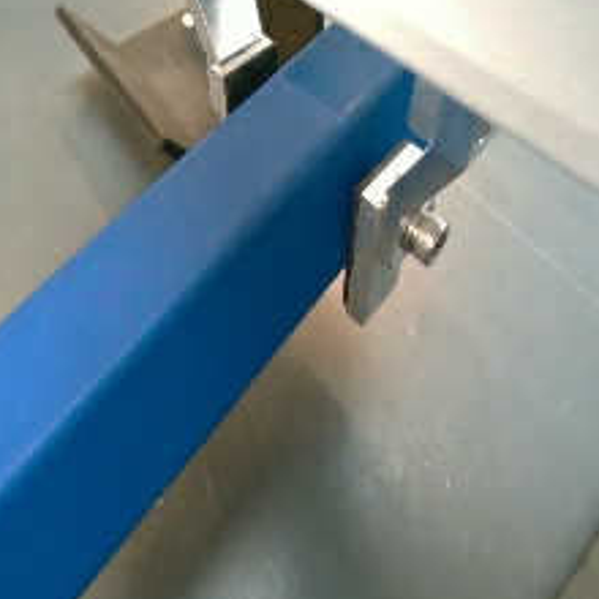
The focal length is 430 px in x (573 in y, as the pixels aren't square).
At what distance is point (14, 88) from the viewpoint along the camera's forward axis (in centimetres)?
27.2

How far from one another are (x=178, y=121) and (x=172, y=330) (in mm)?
182

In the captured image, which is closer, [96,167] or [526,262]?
[526,262]

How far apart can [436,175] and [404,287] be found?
10.3 cm

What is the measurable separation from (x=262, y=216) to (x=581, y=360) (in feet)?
0.54

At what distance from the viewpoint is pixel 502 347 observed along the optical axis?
192 millimetres

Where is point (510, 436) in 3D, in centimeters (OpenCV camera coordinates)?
(8.6, 4.2, 17.4)

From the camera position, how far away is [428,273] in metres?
0.21

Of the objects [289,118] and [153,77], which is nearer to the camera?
[289,118]

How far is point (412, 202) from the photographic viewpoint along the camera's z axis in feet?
0.36

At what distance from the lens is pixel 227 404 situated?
109 mm

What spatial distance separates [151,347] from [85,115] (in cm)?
22.3

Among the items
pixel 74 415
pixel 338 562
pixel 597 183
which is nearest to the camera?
pixel 597 183

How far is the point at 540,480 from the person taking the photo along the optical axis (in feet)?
0.55

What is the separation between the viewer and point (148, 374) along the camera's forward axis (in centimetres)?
8.7

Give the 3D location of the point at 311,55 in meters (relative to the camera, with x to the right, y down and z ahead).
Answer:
(0.003, -0.053, 0.124)

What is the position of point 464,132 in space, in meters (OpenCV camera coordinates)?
(0.036, -0.028, 0.095)

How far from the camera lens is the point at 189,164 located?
10.6cm

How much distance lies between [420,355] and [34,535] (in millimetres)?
154

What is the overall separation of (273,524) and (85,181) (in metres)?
0.18

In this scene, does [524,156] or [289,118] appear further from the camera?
[524,156]

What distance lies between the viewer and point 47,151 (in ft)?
0.81

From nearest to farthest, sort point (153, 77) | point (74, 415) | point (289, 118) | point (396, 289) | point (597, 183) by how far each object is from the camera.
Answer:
point (597, 183)
point (74, 415)
point (289, 118)
point (396, 289)
point (153, 77)
